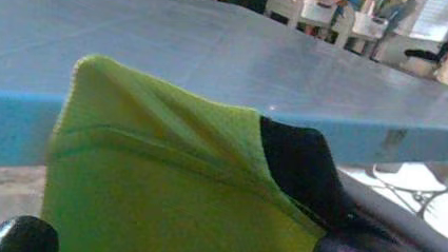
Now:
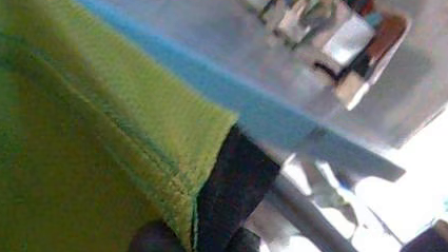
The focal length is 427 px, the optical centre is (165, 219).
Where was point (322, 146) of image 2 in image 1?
[406, 148]
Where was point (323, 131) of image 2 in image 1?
[400, 132]
